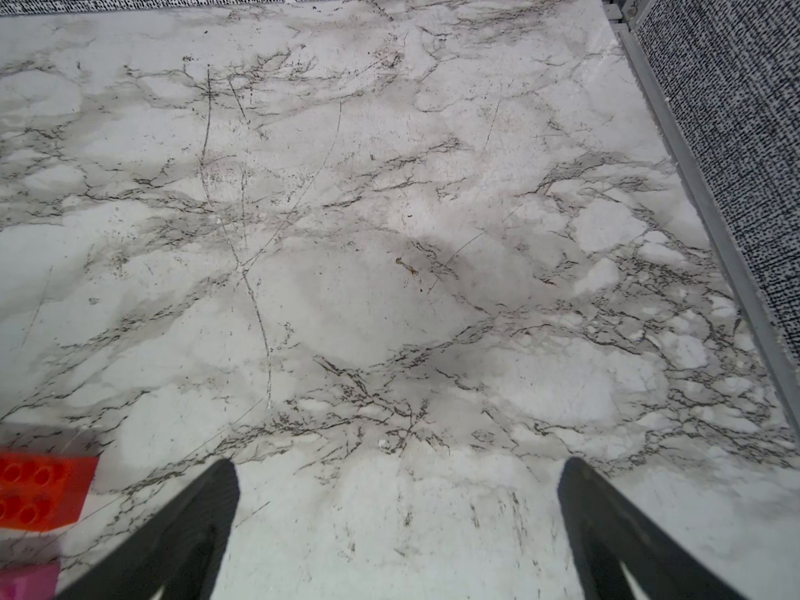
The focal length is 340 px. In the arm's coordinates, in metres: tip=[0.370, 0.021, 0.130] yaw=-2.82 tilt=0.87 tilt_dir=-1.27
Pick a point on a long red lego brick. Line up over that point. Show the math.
Long red lego brick: at (4, 490)
Where the gripper would land: (396, 462)
Offset right in the picture: about -0.207 m
Offset up in the picture: about -0.013 m
Picture right, in the arm's axes = (cos(yaw), sin(yaw)) = (cos(-2.82), sin(-2.82)) = (-0.949, -0.316)
Picture up, in the arm's axes = (-sin(yaw), cos(yaw)) = (0.316, -0.949)
Move = offset right * picture right + offset up * picture up = -0.207 * (-0.949, -0.316) + (-0.013) * (0.316, -0.949) = (0.192, 0.078) m
New position = tip + move = (0.370, 0.021) + (0.192, 0.078) = (0.562, 0.099) m
Length of the move = sqrt(0.192^2 + 0.078^2) = 0.207 m
Lined up before the move (within 0.02 m)? 0.207 >= 0.02, so no
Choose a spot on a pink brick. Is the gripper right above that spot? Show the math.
Pink brick: at (27, 582)
Where the gripper would land: (396, 462)
Offset right in the picture: about -0.183 m
Offset up in the picture: about -0.052 m
Picture right, in the arm's axes = (cos(yaw), sin(yaw)) = (cos(-2.82), sin(-2.82)) = (-0.949, -0.316)
Picture up, in the arm's axes = (-sin(yaw), cos(yaw)) = (0.316, -0.949)
Move = offset right * picture right + offset up * picture up = -0.183 * (-0.949, -0.316) + (-0.052) * (0.316, -0.949) = (0.157, 0.107) m
New position = tip + move = (0.370, 0.021) + (0.157, 0.107) = (0.527, 0.128) m
Length of the move = sqrt(0.157^2 + 0.107^2) = 0.190 m
Lined up (within 0.02 m)? 0.190 >= 0.02, so no
